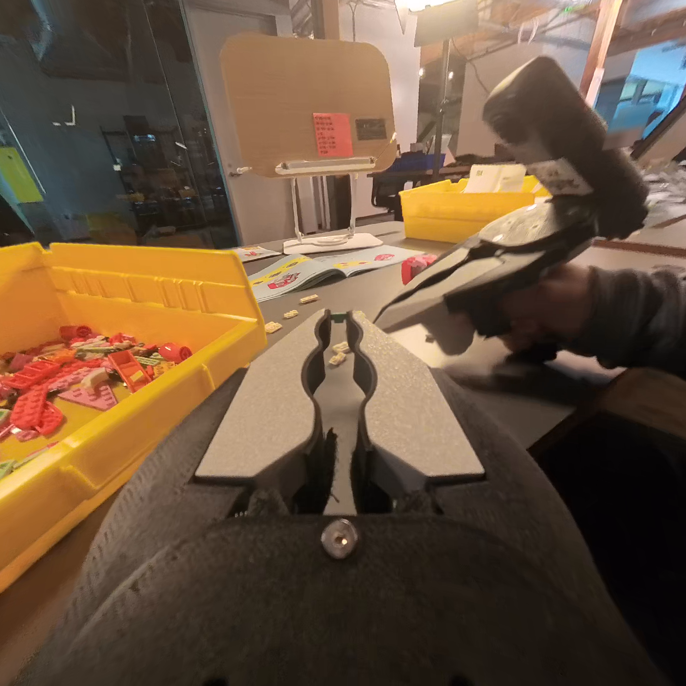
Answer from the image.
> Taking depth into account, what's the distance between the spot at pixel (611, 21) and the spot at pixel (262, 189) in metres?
It comes to 5.529 m.
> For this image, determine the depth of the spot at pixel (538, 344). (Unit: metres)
I'd estimate 0.229 m.
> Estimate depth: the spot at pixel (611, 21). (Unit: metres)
Looks like 4.110 m.
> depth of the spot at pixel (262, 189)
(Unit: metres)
Roughly 3.908 m from the viewpoint.
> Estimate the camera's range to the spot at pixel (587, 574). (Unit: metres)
Close to 0.049 m.
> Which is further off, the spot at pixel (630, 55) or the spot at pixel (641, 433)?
That's the spot at pixel (630, 55).
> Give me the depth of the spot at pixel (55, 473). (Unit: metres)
Maybe 0.119 m.
